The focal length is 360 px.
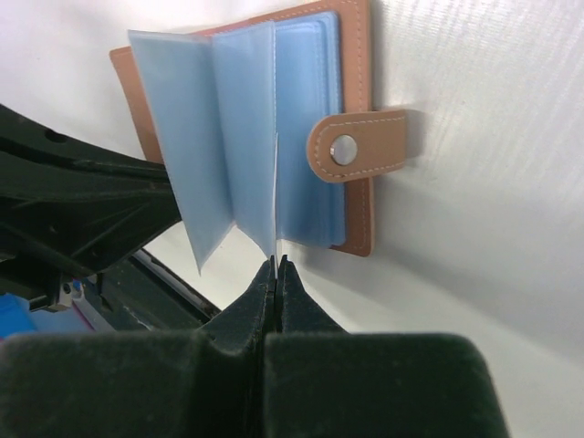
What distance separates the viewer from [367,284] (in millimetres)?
174

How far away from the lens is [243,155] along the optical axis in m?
0.158

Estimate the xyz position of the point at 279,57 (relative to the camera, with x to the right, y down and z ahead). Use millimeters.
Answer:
(-6, -61, 133)

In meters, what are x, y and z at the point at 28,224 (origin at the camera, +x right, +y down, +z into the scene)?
(-0.119, 0.001, 0.159)

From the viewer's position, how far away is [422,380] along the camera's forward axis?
31mm

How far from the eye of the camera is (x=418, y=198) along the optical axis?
5.63 inches

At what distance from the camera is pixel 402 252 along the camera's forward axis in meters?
0.156

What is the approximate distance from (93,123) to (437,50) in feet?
0.852

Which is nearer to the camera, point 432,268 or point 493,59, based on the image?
point 493,59

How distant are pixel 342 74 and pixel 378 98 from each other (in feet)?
0.061

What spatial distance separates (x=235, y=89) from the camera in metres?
0.145

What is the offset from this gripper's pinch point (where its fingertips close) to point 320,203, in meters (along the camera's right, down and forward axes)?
(0.017, -0.027, 0.002)

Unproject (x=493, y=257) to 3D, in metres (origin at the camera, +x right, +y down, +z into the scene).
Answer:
(0.075, 0.014, 0.134)

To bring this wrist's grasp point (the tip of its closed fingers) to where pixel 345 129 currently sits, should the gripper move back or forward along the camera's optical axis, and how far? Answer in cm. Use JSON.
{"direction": "back", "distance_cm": 3.9}

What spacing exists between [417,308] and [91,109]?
0.884ft

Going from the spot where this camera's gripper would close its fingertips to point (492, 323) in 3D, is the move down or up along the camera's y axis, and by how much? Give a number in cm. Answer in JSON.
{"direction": "down", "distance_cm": 2.2}

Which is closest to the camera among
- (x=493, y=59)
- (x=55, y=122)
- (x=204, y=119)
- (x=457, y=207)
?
(x=493, y=59)

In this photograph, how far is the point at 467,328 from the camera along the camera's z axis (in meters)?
0.150

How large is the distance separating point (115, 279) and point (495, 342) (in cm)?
34.0

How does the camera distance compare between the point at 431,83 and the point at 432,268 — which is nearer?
the point at 431,83

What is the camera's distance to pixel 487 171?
12.4 centimetres

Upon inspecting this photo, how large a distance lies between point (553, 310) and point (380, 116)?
0.094 meters

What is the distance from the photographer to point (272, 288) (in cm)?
11.2

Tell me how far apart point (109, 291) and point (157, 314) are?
0.280 ft

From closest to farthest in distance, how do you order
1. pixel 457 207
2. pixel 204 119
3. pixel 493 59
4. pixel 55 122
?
pixel 493 59 → pixel 457 207 → pixel 204 119 → pixel 55 122

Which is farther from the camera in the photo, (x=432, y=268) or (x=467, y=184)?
(x=432, y=268)

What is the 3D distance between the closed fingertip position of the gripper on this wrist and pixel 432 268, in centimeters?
6.4
